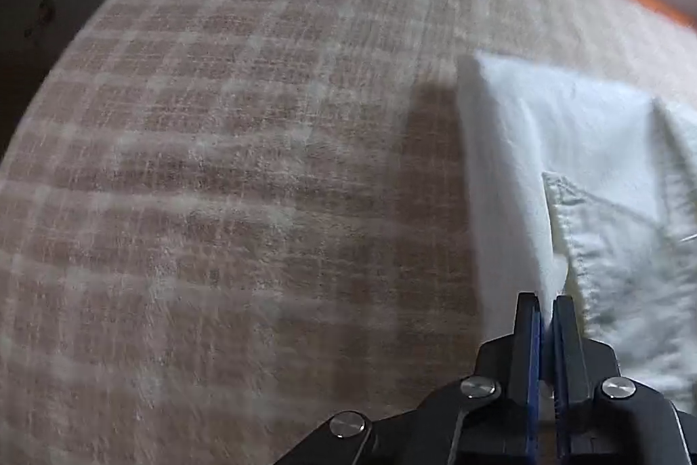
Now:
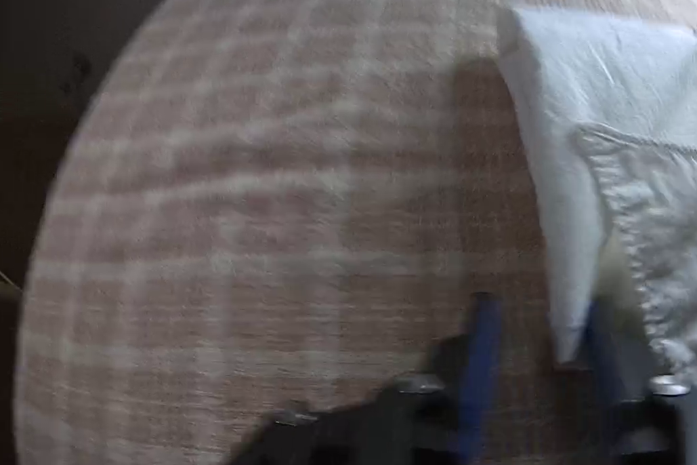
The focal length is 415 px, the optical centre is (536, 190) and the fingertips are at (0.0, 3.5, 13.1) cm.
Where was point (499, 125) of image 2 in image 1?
[447, 175]
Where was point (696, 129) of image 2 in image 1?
[640, 194]
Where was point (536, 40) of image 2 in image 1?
[495, 92]
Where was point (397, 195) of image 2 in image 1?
[341, 238]
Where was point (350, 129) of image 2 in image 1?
[300, 161]
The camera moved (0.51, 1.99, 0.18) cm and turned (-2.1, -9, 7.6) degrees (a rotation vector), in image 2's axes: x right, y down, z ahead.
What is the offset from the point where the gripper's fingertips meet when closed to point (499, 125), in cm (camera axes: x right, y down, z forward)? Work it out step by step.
Match in image 1: (447, 175)
Lens distortion: small
Corrected for the turn = (447, 175) rotated by (2.1, 9, -7.6) degrees = (511, 168)
Shift in y = 168 - 125 = 43 px
Pixels from centre = 168 - 190 = -22 px
Depth = (focal length * move down - pixels from centre * move ahead) / shift = (415 * 1.99 - (-22) * 0.18) / 43 = (825.85 - (-3.96)) / 43 = 829.81 / 43 = 19.3 cm
Right of the camera = (x - centre x) * depth / focal length = (499 - 536) * 19.3 / 415 = -1.7 cm
Down from the camera = (y - centre y) * depth / focal length = (125 - 190) * 19.3 / 415 = -3.0 cm
From the fingertips = (right, down, depth) - fingertips = (-1.7, -3.0, 19.3) - (0.0, 3.5, 13.1) = (-1.7, -6.5, 6.2) cm
Would the fingertips close on that exact spot? no
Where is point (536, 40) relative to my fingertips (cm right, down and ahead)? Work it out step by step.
Match in image 1: (495, 92)
Lens distortion: too large to triangulate
Depth: about 18.3 cm
Right of the camera: about 0.0 cm
Down from the camera: about -7.0 cm
From the fingertips = (right, down, depth) - fingertips = (0.0, -7.0, 18.3) - (0.0, 3.5, 13.1) = (0.0, -10.5, 5.2) cm
Would the fingertips close on that exact spot? no
